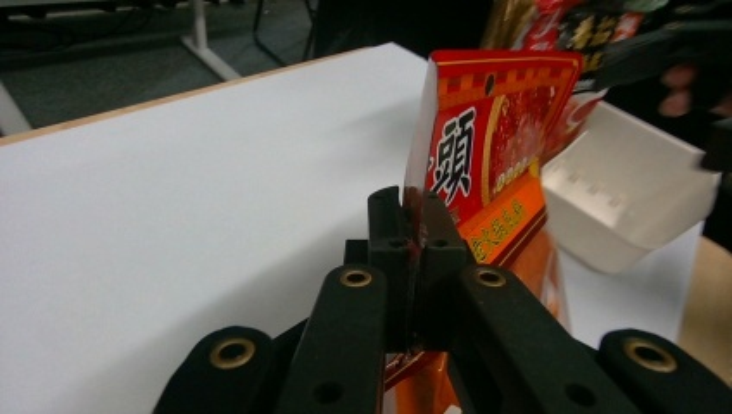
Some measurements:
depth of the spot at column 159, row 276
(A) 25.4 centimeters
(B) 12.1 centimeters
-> A
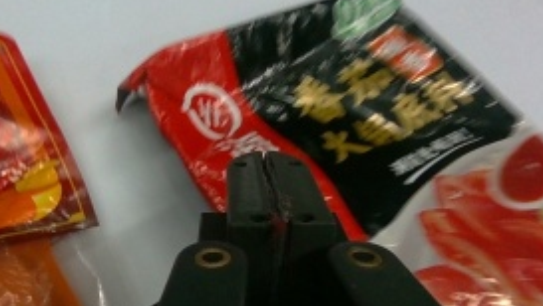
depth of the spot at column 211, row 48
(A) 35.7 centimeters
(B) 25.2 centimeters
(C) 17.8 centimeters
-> C
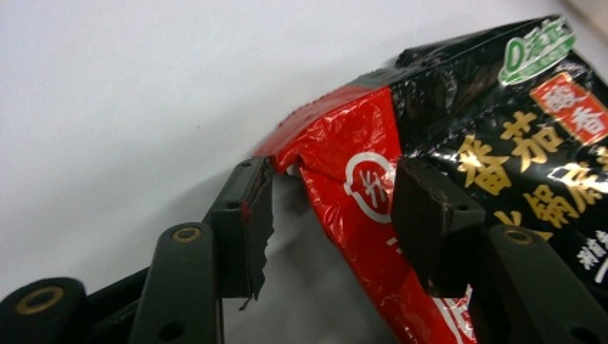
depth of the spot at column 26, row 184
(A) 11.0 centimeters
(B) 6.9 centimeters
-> A
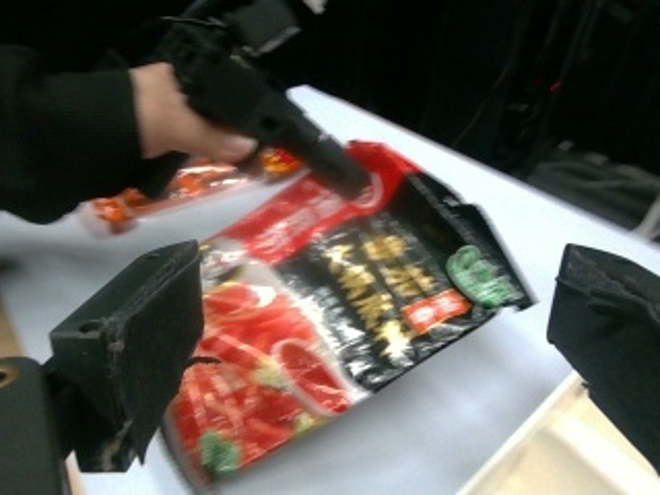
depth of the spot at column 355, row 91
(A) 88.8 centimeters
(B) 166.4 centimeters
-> B
